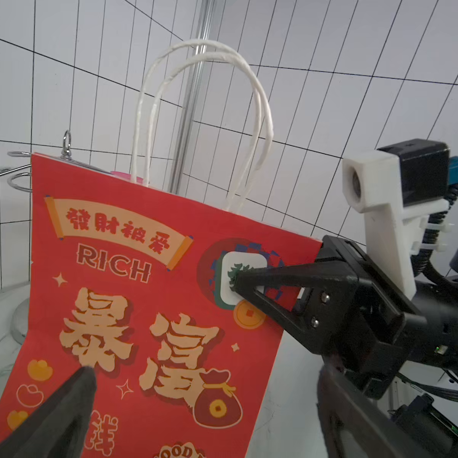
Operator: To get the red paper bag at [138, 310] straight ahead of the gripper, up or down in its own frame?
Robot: down
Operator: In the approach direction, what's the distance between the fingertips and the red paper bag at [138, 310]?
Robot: 0.101 m
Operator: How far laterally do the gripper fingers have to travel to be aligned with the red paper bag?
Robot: 0.048 m left
